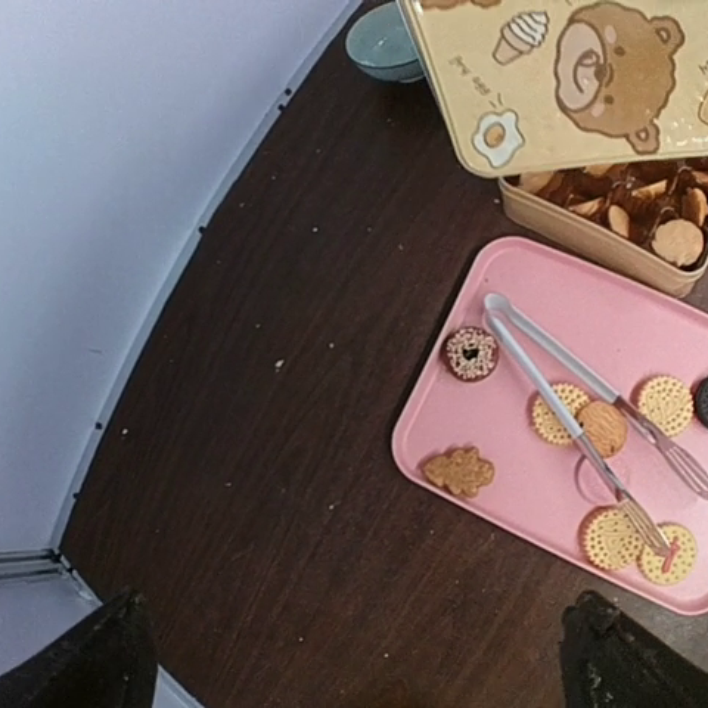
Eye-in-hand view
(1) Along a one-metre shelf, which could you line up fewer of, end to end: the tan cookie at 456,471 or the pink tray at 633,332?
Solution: the pink tray
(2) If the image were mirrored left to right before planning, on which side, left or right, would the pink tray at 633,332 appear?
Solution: left
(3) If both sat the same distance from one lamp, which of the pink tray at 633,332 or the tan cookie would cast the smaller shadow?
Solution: the tan cookie
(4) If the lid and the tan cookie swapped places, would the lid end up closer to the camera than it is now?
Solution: no
